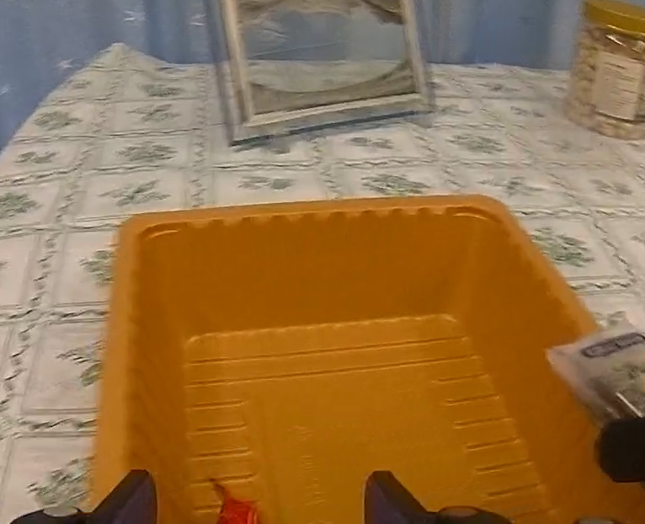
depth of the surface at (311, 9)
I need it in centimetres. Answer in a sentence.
The depth of the surface at (311, 9) is 53.2 centimeters.
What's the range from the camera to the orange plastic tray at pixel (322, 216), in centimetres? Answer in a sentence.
Judging by eye, the orange plastic tray at pixel (322, 216) is 33.3 centimeters from the camera.
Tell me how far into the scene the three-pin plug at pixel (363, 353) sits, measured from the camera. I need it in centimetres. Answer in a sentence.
No three-pin plug in view, so I can't say.
